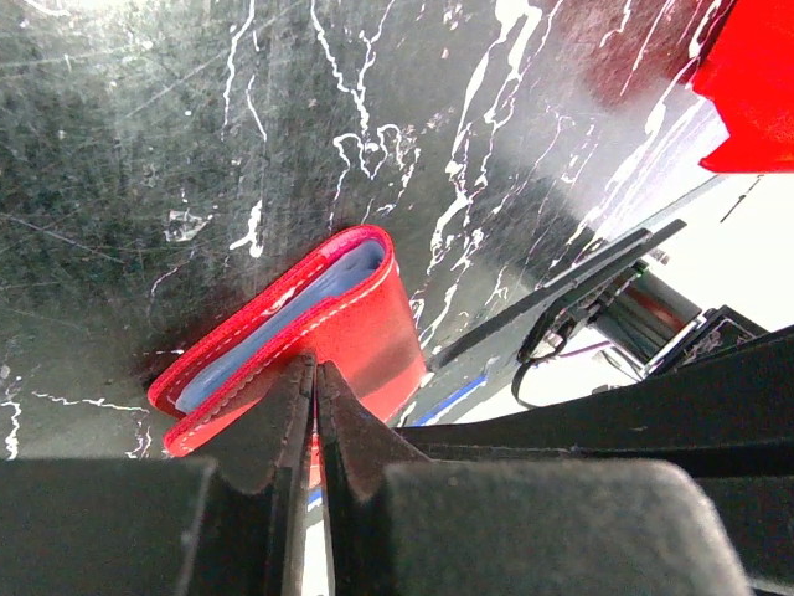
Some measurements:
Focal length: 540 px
In this picture, how far from the camera is the small red stitched folding wallet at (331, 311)?
~5.3 in
am I lined up on the small red stitched folding wallet to within 0.4 in
no
